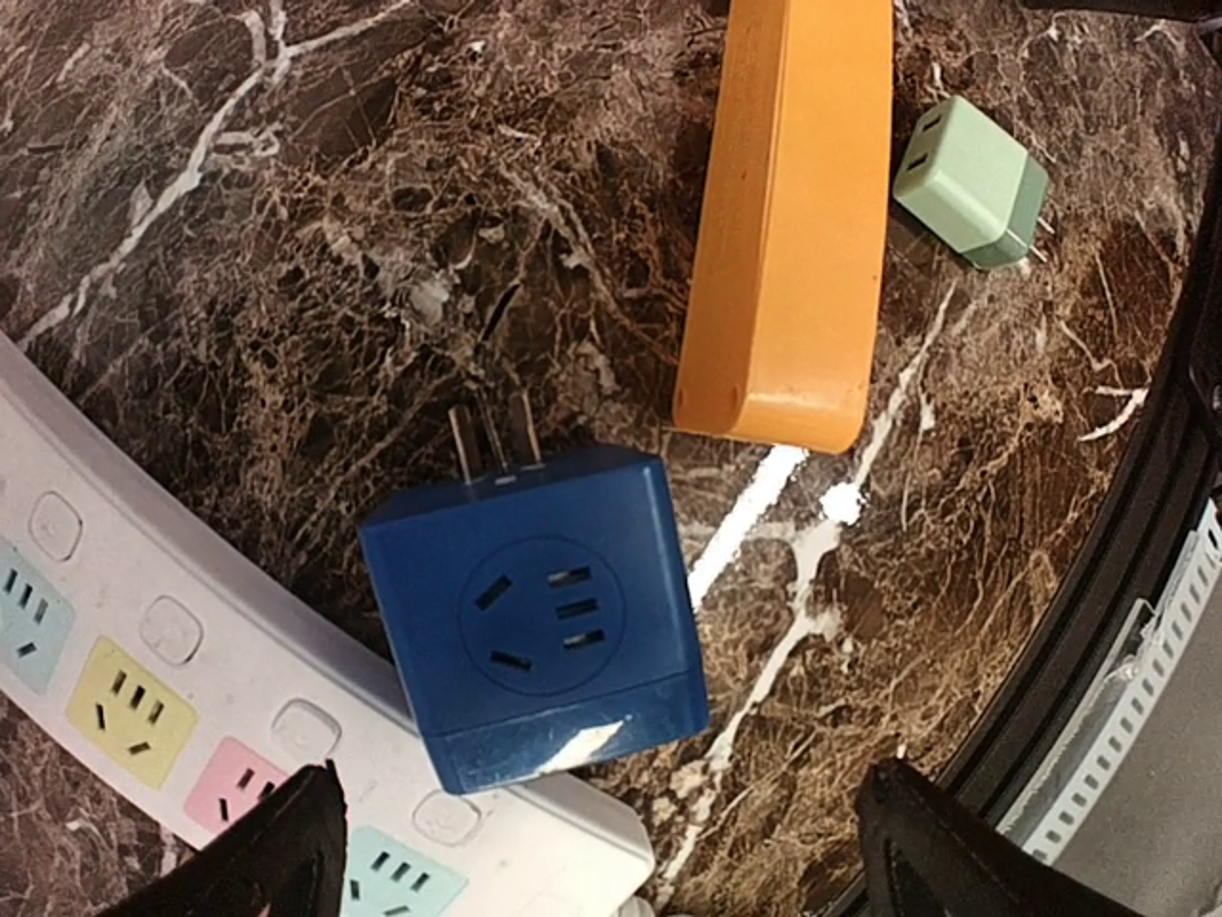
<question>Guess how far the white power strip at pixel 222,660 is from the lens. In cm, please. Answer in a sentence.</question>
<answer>Its depth is about 13.6 centimeters.</answer>
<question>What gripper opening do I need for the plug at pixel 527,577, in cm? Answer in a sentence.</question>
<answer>That'd be about 5.7 centimeters.</answer>
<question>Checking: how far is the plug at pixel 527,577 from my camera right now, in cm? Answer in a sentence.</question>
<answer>Its depth is about 11.7 centimeters.</answer>
